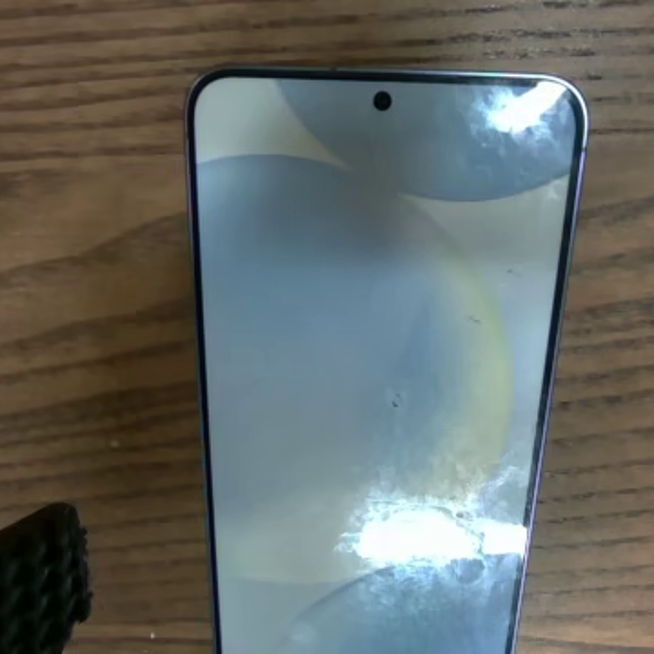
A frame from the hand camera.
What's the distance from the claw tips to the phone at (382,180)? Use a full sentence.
The gap between the jaw tips and the phone is about 0.065 m.
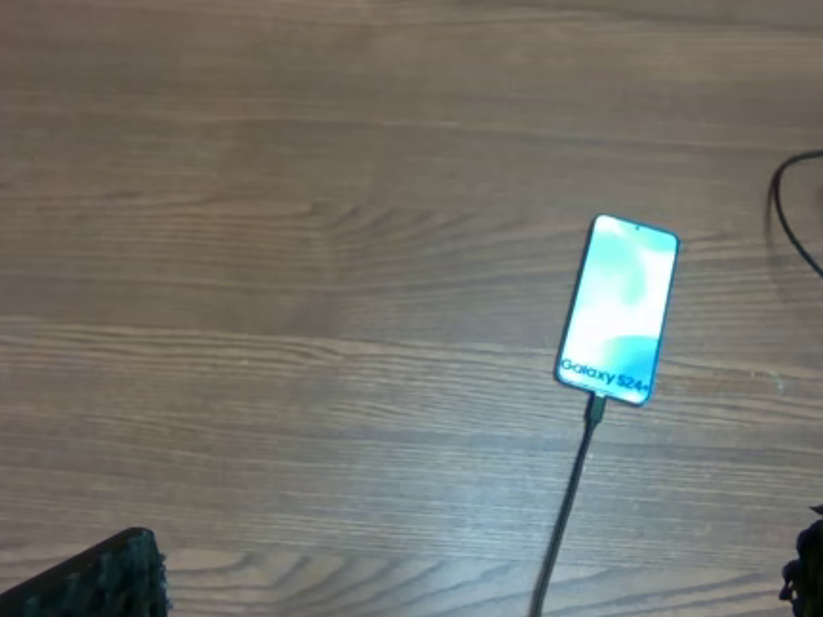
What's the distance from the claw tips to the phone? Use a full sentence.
The gap between the jaw tips and the phone is about 0.444 m.
